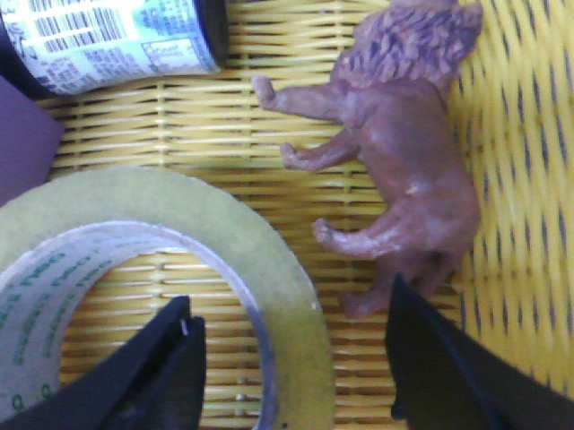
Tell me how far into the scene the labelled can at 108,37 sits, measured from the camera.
13.9 cm
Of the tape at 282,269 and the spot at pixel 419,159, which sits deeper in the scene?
the spot at pixel 419,159
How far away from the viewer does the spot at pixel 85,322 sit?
16.3 cm
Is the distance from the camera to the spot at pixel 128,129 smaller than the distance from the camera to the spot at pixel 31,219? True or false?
false
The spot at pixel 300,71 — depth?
17.2 cm
